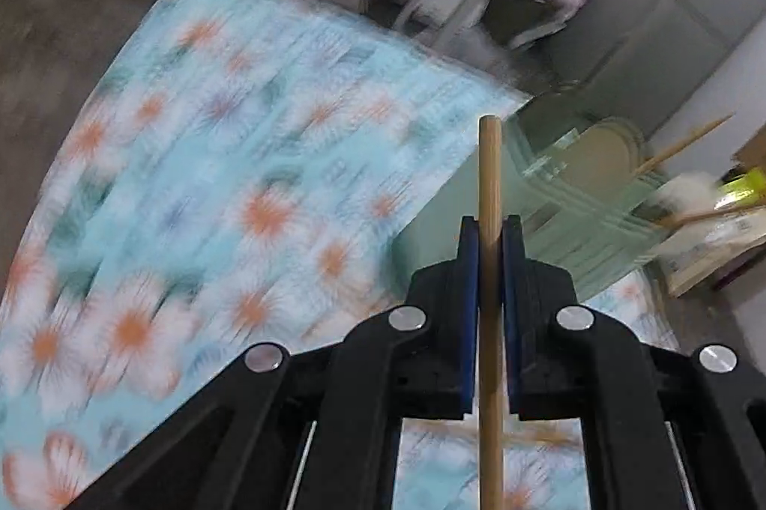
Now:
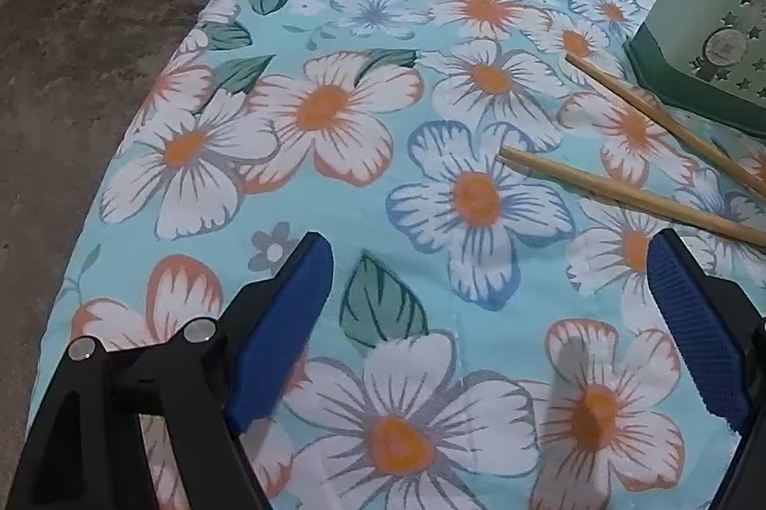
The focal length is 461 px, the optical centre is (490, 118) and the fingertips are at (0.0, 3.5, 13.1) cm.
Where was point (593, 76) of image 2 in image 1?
[340, 297]
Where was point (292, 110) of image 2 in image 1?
[113, 328]
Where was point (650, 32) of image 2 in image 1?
[414, 234]
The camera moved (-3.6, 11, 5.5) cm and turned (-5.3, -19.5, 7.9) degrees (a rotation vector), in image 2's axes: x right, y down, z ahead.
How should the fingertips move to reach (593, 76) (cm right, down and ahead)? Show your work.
In image 1: (340, 297)
Lens distortion: too large to triangulate
Depth ~ 23.0 cm
Right of the camera = (x - centre x) * depth / focal length = (593 - 490) * 23.0 / 461 = 5.1 cm
Down from the camera = (y - centre y) * depth / focal length = (76 - 118) * 23.0 / 461 = -2.1 cm
Offset = (right, down, depth) - fingertips = (5.1, -2.1, 23.0) - (0.0, 3.5, 13.1) = (5.1, -5.6, 9.9) cm
Between the fingers? no
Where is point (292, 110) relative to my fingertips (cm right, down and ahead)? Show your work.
In image 1: (113, 328)
Lens distortion: too large to triangulate
Depth ~ 15.7 cm
Right of the camera ~ -7.2 cm
Down from the camera ~ -0.3 cm
Offset = (right, down, depth) - fingertips = (-7.2, -0.3, 15.7) - (0.0, 3.5, 13.1) = (-7.2, -3.8, 2.6) cm
Between the fingers? no
